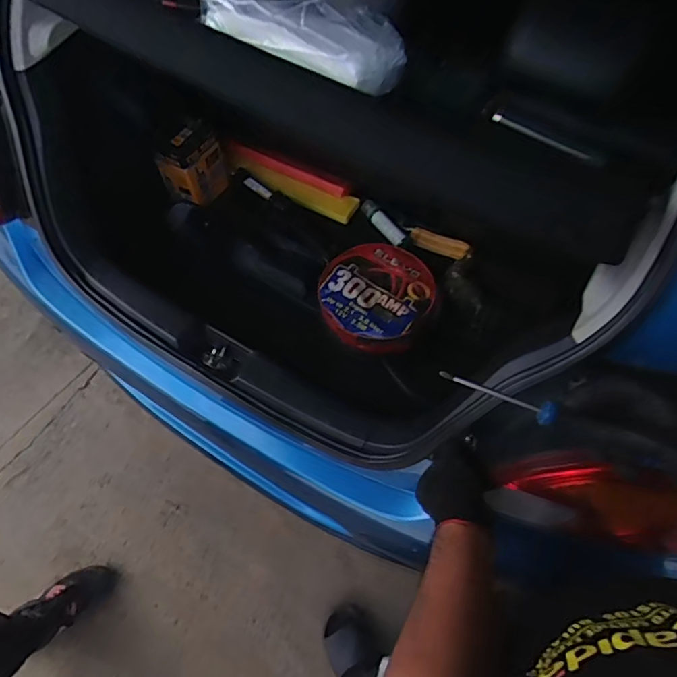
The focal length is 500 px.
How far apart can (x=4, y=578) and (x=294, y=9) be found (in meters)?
1.537

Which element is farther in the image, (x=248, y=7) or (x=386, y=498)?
(x=386, y=498)

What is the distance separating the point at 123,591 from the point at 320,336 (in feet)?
2.879

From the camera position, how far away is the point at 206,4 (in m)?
0.560

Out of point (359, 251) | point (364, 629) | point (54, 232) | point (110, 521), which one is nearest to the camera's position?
point (54, 232)

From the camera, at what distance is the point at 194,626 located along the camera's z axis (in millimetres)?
1304

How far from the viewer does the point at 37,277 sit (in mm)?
950

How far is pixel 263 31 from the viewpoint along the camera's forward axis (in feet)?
1.718

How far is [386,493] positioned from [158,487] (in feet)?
3.059

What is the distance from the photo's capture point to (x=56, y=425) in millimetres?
1533

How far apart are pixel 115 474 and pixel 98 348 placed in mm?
715

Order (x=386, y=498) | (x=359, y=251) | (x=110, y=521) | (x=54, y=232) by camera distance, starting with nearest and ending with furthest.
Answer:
(x=386, y=498) < (x=54, y=232) < (x=359, y=251) < (x=110, y=521)

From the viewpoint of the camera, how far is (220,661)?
49.66 inches

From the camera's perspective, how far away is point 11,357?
64.33 inches

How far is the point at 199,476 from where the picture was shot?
59.00 inches

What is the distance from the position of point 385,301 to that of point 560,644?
0.799 meters

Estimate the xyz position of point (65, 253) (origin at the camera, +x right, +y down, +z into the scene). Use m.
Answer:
(-0.492, -0.153, 0.909)

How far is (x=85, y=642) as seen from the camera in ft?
4.171

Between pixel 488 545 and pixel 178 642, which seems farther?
pixel 178 642

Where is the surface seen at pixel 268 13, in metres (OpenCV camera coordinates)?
(-0.072, -0.336, 0.521)

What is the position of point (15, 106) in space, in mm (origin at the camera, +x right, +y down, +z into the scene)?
(-539, -388, 842)

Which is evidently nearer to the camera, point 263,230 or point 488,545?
point 488,545

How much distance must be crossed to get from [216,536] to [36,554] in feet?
1.604
